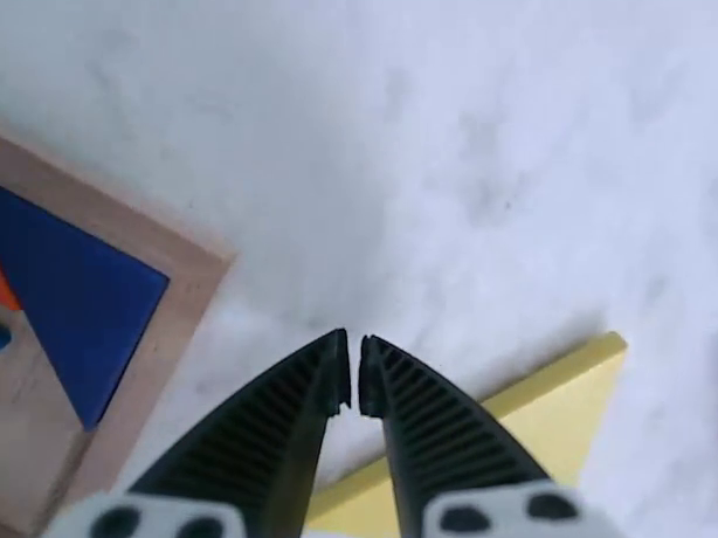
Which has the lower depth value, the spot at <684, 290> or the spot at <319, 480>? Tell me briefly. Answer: The spot at <684, 290> is in front.
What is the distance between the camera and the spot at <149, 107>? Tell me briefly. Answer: Somewhere near 11.0 cm.
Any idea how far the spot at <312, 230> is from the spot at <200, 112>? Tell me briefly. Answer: About 3.3 cm apart.
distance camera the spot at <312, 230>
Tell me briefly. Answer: Estimated at 11.8 cm.
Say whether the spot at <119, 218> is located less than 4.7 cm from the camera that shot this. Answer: no
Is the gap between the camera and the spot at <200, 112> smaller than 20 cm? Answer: yes
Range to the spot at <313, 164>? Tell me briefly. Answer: It's about 11.3 cm away.
